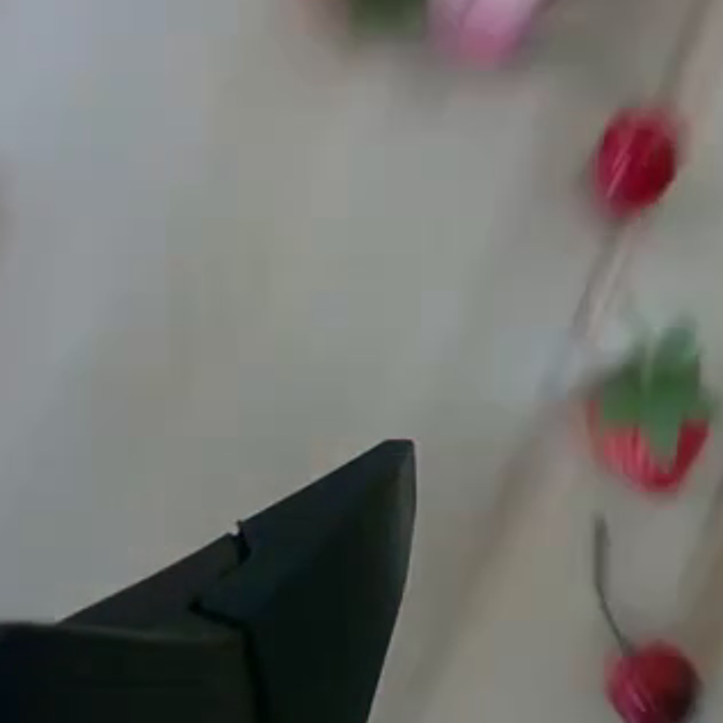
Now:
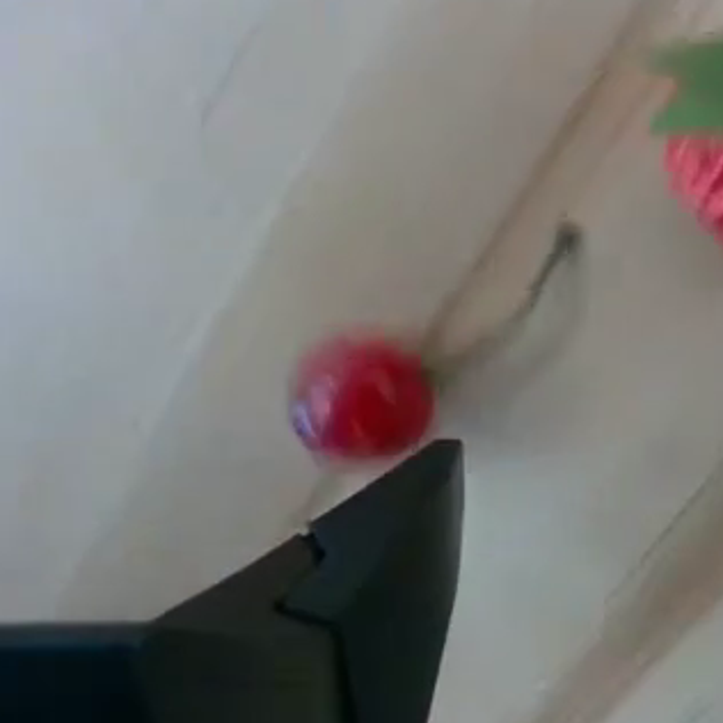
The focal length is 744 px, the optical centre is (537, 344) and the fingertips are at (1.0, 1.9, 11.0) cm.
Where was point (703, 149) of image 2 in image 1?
[617, 437]
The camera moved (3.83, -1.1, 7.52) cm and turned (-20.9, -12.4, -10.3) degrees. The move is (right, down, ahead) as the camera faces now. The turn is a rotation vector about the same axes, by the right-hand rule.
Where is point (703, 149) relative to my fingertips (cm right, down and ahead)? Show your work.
Match in image 1: (617, 437)
Lens distortion: small
With the camera's turn undone = (617, 437) rotated by (20.9, 12.4, 10.3) degrees = (797, 189)
Disparity in x = 797 - 703 = 94 px
Pixels from centre = 797 - 537 = 260 px
Depth = (focal length * move right - pixels from centre * move ahead) / disparity = (744 * 3.83 - 260 * 7.52) / 94 = (2849.52 - 1955.2) / 94 = 894.32 / 94 = 9.5 cm
Right of the camera = (x - centre x) * depth / focal length = (703 - 537) * 9.5 / 744 = 2.1 cm
Down from the camera = (y - centre y) * depth / focal length = (149 - 344) * 9.5 / 744 = -2.5 cm
Offset = (right, down, depth) - fingertips = (2.1, -2.5, 9.5) - (1.0, 1.9, 11.0) = (1.1, -4.4, -1.5) cm
Would the fingertips close on that exact spot? no
